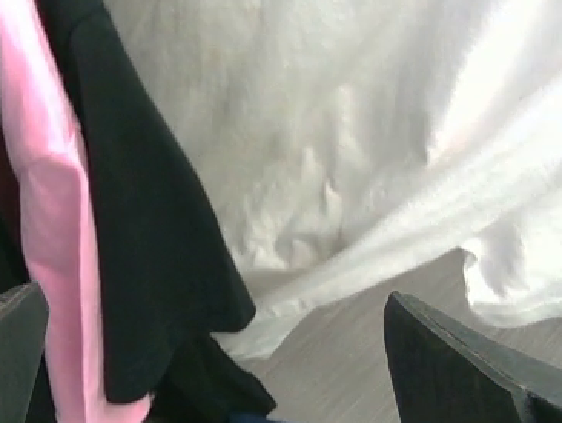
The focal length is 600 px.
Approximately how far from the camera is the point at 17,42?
0.706ft

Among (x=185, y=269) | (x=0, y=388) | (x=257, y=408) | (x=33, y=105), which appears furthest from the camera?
(x=257, y=408)

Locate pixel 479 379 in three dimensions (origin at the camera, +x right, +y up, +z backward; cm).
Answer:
(3.1, -2.7, -9.8)

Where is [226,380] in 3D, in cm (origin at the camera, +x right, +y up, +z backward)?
(-4.7, -14.3, -50.3)

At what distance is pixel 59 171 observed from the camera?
0.226 m

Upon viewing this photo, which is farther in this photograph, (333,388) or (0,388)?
(333,388)

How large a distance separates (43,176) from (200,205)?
2.59 inches

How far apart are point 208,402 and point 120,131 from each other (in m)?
0.292

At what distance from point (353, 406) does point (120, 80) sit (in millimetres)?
466

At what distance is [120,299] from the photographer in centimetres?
25.9

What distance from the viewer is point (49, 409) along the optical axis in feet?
1.093

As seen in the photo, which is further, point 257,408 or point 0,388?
point 257,408

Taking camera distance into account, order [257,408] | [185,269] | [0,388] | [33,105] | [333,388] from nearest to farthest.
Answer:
[0,388], [33,105], [185,269], [257,408], [333,388]

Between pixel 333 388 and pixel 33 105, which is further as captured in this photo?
pixel 333 388

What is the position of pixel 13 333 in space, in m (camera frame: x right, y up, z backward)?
(-0.056, -0.026, -0.121)

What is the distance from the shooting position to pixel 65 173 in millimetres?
226

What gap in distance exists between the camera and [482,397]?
0.097m

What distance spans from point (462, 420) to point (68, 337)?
0.660 ft

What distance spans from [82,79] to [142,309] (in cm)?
10.3

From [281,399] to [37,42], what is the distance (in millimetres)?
463

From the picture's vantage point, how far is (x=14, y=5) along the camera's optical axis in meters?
0.216

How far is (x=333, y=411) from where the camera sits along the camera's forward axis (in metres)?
0.597

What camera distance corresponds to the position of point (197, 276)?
27.5 cm
